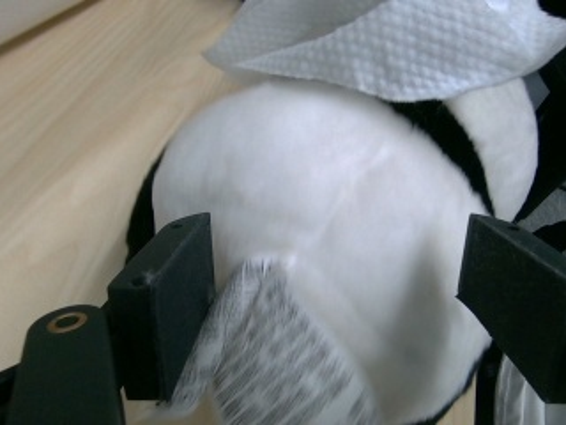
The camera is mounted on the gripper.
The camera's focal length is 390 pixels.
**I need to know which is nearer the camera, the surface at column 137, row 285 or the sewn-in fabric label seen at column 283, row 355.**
It's the surface at column 137, row 285.

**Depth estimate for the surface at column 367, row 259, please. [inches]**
It's about 5.0 in away.

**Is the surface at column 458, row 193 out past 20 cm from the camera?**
nope

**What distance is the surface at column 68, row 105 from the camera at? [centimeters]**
24.6 cm or so.

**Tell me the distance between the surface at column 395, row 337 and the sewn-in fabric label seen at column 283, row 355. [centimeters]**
Around 3.9 cm.

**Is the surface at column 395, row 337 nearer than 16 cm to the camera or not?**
yep

